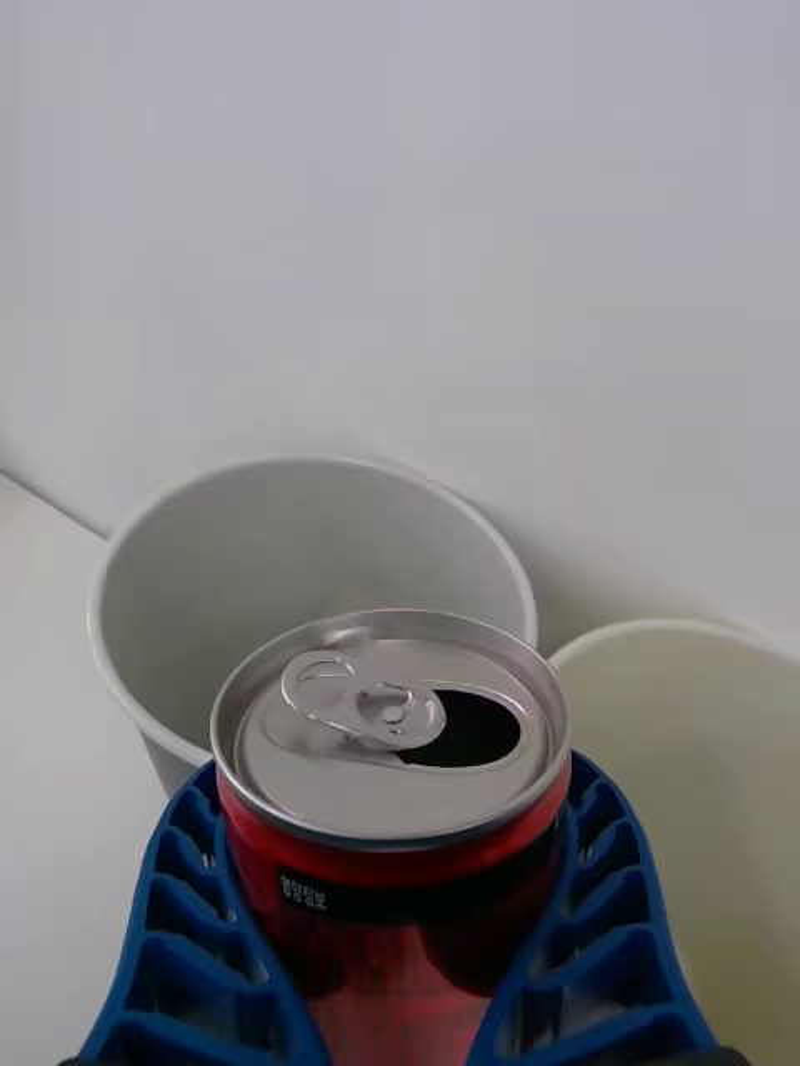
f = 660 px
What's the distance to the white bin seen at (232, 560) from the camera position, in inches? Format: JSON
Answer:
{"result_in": 15.7}
